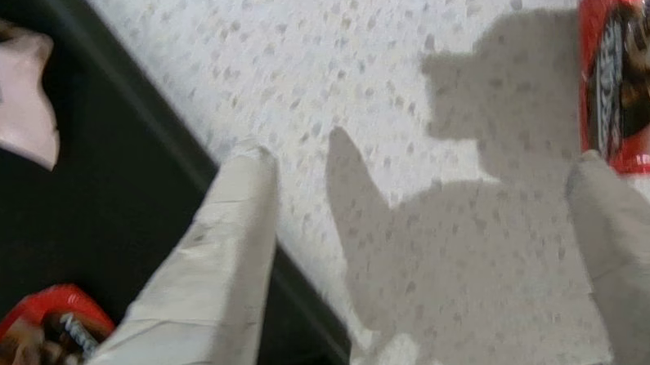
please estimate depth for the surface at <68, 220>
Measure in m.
Maybe 0.221 meters.
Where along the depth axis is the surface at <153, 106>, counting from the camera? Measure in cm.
It's about 18.2 centimeters away.
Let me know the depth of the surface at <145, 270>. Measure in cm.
Looks like 22.6 centimeters.
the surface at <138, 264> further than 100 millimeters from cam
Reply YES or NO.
YES.
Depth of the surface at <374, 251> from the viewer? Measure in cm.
20.3 centimeters or so.
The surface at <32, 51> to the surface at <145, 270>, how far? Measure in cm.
Straight line: 9.5 centimeters.
